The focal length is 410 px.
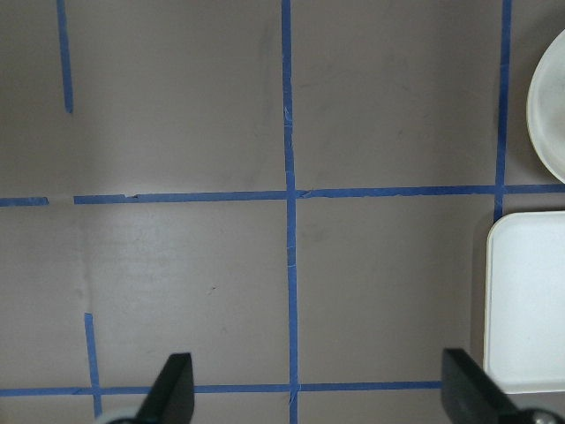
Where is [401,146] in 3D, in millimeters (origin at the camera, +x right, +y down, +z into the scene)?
(131, -74, 461)

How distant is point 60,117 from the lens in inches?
18.08

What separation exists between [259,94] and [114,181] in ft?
0.635

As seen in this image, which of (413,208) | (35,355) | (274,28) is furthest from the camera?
(35,355)

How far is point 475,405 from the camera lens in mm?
118

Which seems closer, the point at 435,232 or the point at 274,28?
the point at 274,28

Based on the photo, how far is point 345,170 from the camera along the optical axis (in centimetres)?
46.5

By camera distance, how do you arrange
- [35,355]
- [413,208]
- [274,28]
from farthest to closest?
[35,355] > [413,208] > [274,28]

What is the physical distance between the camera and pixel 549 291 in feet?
1.585

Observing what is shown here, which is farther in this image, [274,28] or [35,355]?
[35,355]

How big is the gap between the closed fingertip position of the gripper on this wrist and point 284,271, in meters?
0.325

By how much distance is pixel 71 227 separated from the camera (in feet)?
1.570

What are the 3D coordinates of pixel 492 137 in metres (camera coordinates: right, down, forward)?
(0.232, -0.083, 0.458)

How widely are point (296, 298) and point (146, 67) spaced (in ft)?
1.021

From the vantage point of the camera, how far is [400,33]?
1.450 ft

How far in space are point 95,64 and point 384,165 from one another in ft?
1.112

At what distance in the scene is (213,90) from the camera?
45.3cm

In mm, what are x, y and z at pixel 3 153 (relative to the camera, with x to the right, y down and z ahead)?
(-320, -67, 466)

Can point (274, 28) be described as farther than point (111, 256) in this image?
No

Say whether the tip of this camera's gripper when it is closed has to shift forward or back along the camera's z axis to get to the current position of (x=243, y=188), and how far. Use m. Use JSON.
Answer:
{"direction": "forward", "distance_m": 0.310}

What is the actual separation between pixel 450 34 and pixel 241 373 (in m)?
0.458

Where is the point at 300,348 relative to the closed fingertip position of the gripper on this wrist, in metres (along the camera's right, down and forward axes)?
(0.008, 0.108, 0.339)

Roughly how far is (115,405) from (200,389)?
111 millimetres

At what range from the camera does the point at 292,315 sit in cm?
49.3

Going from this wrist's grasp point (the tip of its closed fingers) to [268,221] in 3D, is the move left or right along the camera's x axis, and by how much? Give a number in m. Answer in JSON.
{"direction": "left", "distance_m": 0.030}

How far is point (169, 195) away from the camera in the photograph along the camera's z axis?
1.547ft

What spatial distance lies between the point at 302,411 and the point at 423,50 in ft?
1.467
